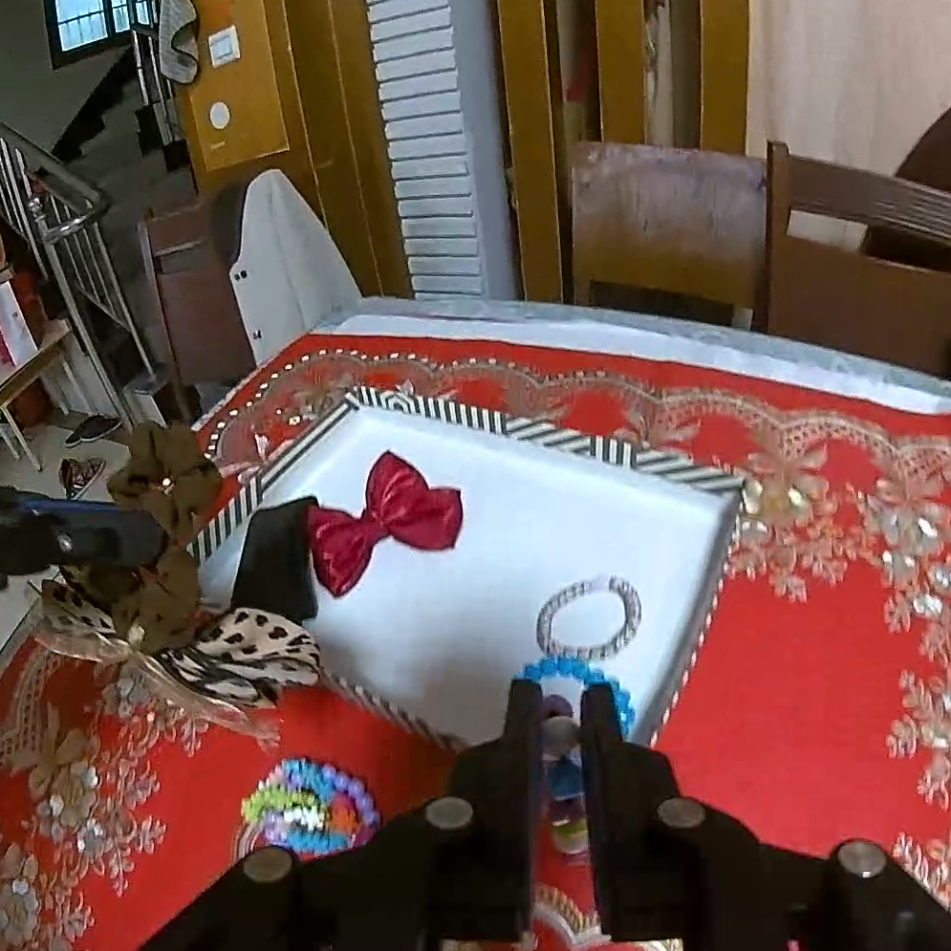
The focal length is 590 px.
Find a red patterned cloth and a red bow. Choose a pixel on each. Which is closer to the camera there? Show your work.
Red patterned cloth: pixel (919, 668), depth ≈ 30.1 cm
Red bow: pixel (410, 512), depth ≈ 38.1 cm
Compare the depths: 30.1 < 38.1
Answer: red patterned cloth
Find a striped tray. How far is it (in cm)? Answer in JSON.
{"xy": [431, 637], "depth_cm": 33.9}
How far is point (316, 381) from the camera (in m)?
0.557
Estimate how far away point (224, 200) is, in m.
0.811
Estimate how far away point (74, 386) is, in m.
2.018
